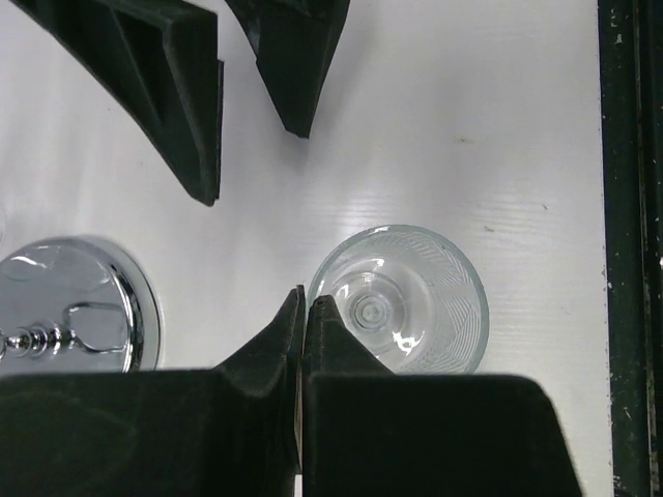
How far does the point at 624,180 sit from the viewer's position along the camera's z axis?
253 mm

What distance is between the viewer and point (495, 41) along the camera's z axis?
0.278 metres

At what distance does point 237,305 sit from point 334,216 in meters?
0.090

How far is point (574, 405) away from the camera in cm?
23.8

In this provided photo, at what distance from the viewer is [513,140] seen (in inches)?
10.48

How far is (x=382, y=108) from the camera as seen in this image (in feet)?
0.928

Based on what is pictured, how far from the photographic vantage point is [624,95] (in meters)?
0.260

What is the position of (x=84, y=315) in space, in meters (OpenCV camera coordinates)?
(-0.170, 0.042, 0.273)

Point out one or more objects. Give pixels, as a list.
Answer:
- wine glass (414, 311)

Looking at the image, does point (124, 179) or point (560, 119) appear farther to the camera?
point (124, 179)

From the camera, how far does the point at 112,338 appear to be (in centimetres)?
26.8

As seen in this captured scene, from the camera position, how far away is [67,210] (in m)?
0.310

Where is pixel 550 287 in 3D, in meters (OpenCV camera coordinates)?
(0.134, 0.021, 0.249)

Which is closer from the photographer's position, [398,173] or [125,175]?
[398,173]

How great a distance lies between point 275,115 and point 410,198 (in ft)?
0.381

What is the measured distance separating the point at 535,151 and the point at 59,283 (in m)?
0.334

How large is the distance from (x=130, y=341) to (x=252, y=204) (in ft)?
0.403

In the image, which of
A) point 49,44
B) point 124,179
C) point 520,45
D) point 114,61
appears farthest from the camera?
point 49,44
